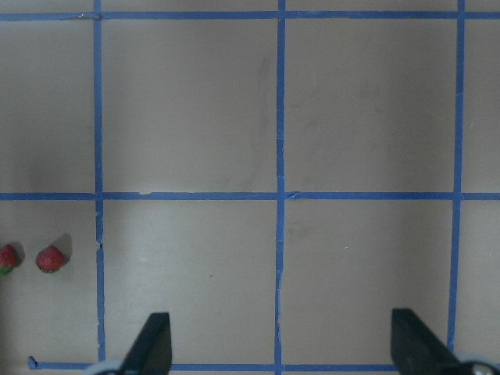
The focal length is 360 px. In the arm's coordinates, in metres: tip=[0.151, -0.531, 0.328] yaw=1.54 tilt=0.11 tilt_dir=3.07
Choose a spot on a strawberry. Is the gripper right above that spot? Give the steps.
Strawberry: pixel (49, 261)
Going straight down, the gripper lands at: (262, 233)
Offset right in the image ≈ -0.274 m
Offset up in the image ≈ -0.027 m
Image right, in the arm's axes = (cos(yaw), sin(yaw)) = (cos(1.54), sin(1.54)) = (0.031, 1.000)
Image up, in the arm's axes = (-sin(yaw), cos(yaw)) = (-1.000, 0.031)
Move = offset right × image right + offset up × image up = -0.274 × (0.031, 1.000) + (-0.027) × (-1.000, 0.031) = (0.019, -0.275) m
Goal = tip + move = (0.151, -0.531) + (0.019, -0.275) = (0.170, -0.806) m
Length of the move = √(0.019² + (-0.275)²) = 0.276 m
Lined up (within 0.02 m)? 0.276 ≥ 0.02, so no
